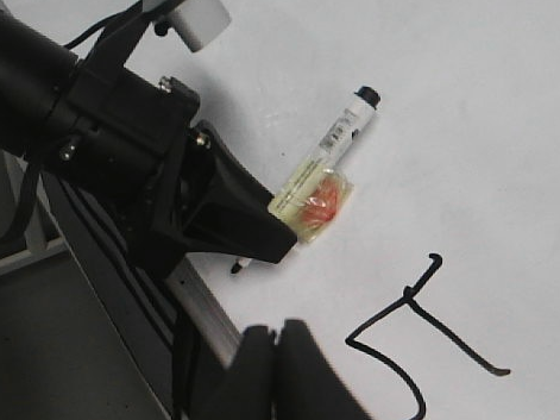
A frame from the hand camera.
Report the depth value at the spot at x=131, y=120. 10.4 inches
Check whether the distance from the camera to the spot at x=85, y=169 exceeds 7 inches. Yes
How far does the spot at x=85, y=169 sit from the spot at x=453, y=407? 8.2 inches
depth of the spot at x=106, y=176 10.6 inches
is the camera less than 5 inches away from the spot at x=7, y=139 No
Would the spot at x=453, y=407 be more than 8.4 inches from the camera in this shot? Yes
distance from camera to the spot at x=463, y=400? 11.0 inches
